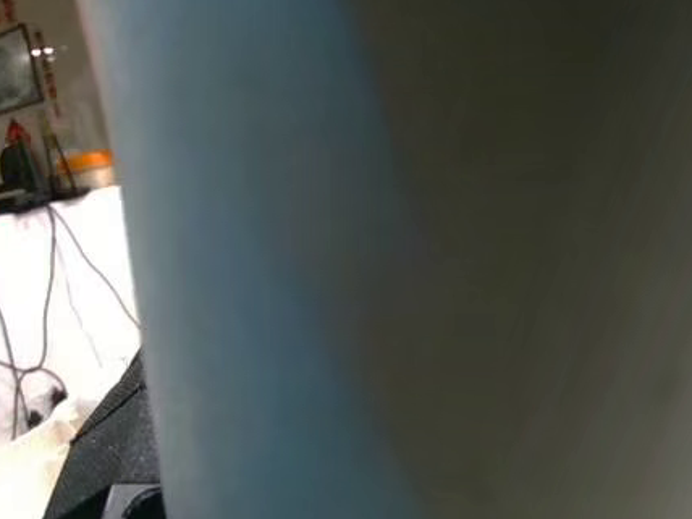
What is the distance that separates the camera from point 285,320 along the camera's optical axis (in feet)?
0.171

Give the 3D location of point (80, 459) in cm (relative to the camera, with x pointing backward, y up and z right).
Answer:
(-7.5, -2.3, -3.1)

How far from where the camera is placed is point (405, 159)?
48 millimetres

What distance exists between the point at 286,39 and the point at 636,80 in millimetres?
25

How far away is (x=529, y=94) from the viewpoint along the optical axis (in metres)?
0.048

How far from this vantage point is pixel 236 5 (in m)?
0.047

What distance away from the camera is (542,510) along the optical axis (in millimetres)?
58

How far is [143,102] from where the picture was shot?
51 mm

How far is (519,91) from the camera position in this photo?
1.88 inches

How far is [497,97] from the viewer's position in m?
0.048

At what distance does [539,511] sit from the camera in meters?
0.058

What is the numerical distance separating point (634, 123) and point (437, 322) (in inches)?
0.80

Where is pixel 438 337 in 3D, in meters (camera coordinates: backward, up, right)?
(-0.051, -0.006, 0.007)

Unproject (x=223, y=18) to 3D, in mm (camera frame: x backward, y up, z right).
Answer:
(-47, 18, -9)

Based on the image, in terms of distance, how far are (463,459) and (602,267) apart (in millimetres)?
19

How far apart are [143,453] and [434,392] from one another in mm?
37
